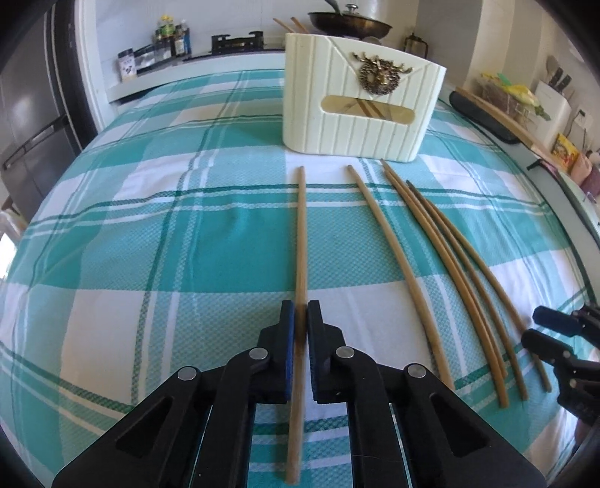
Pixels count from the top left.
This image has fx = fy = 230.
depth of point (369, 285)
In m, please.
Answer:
Depth: 0.138 m.
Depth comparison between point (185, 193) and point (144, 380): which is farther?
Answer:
That's point (185, 193).
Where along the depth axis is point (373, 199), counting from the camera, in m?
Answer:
Looks like 0.178 m.
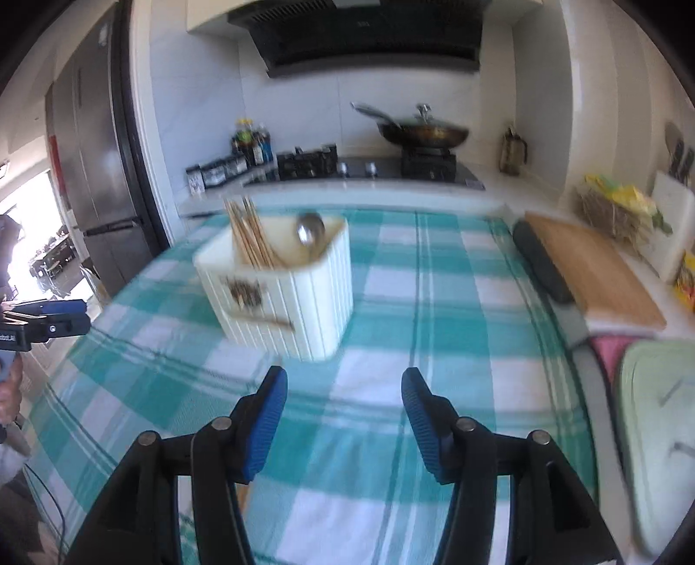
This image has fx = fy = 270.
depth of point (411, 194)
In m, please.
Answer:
Depth: 0.591 m.
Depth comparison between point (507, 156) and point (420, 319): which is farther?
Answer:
That's point (507, 156).
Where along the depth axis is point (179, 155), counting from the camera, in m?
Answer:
Looks like 0.709 m.
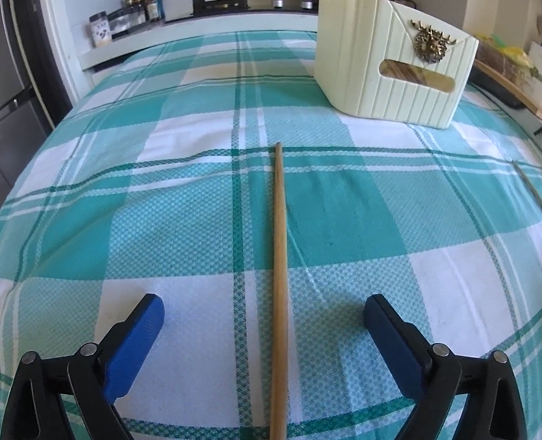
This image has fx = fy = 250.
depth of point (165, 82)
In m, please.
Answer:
Depth: 0.281 m.
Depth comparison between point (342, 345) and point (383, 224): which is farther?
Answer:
That's point (383, 224).
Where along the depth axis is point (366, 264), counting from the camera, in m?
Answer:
Looks like 0.122 m.
